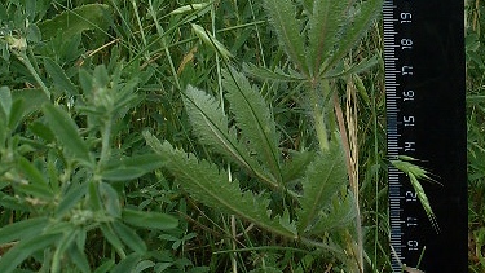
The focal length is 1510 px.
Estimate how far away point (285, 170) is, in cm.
54.7
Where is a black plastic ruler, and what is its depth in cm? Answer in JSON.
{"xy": [424, 18], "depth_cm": 58.3}
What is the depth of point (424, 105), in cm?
57.8
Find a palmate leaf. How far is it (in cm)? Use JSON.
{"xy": [220, 190], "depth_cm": 53.3}
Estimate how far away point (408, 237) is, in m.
0.57
